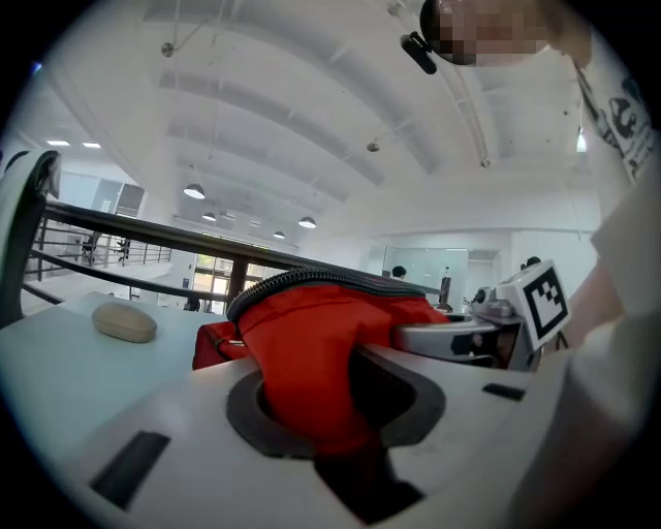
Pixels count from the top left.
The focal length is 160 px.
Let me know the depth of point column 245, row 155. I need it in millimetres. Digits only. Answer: 3559
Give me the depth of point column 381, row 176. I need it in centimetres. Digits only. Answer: 399.2
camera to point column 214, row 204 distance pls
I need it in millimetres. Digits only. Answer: 5857
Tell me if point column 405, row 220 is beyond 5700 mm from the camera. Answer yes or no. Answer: no
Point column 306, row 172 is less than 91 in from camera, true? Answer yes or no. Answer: no
